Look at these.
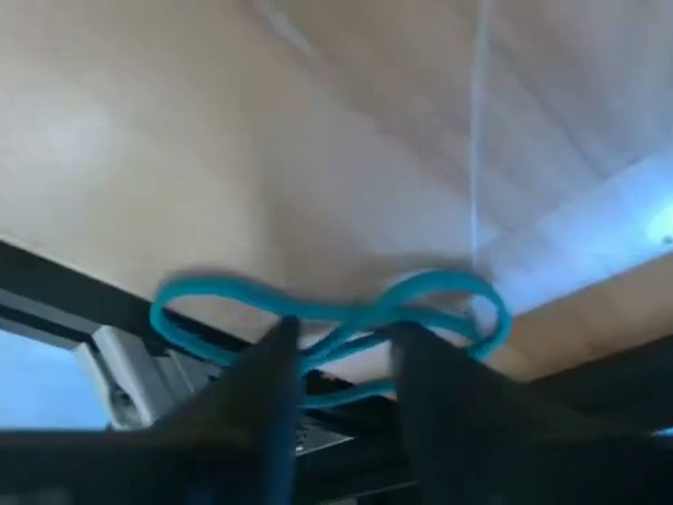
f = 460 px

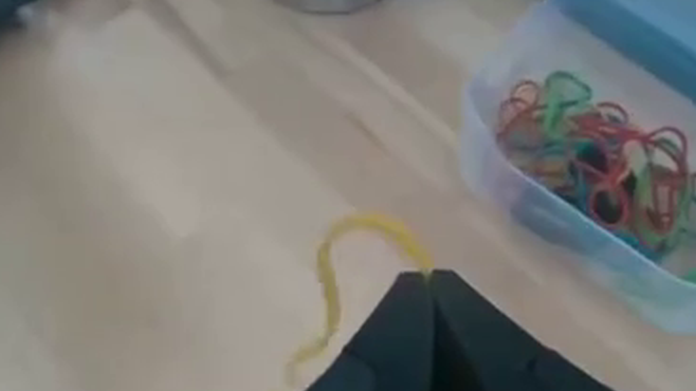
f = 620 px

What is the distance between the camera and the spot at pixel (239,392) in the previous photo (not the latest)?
Approx. 2.5 inches
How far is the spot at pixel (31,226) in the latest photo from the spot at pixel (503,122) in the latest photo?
Approx. 12.5 inches
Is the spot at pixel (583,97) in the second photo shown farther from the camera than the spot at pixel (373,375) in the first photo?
Yep
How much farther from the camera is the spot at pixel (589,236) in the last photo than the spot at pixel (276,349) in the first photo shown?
10.5 inches
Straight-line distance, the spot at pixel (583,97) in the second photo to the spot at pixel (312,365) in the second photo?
Approx. 10.5 inches
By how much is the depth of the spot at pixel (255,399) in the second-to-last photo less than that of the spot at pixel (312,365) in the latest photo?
11.0 inches
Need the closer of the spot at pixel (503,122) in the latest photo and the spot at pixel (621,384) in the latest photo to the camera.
The spot at pixel (621,384) in the latest photo
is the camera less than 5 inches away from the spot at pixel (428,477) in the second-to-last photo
Yep
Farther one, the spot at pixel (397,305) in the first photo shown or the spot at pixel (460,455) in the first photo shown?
The spot at pixel (397,305) in the first photo shown
